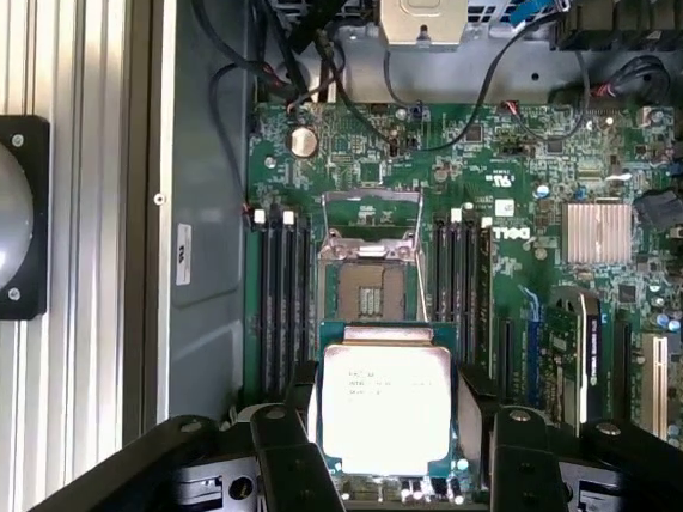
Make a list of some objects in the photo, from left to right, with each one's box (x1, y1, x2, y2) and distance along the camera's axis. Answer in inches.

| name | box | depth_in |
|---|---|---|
| black cable | [208, 63, 248, 209] | 10.5 |
| black RAM slot | [258, 225, 275, 396] | 13.5 |
| black RAM slot | [280, 225, 298, 394] | 13.4 |
| round metal disc | [288, 127, 318, 158] | 13.5 |
| black RAM slot | [298, 220, 312, 362] | 13.5 |
| black RAM slot | [431, 220, 445, 322] | 13.2 |
| black RAM slot | [438, 226, 452, 322] | 13.3 |
| black RAM slot | [462, 221, 478, 364] | 13.2 |
| black RAM slot | [476, 228, 493, 370] | 12.8 |
| black RAM slot | [496, 319, 514, 402] | 13.1 |
| silver heatsink | [563, 203, 633, 264] | 12.9 |
| black RAM slot | [611, 319, 632, 421] | 13.0 |

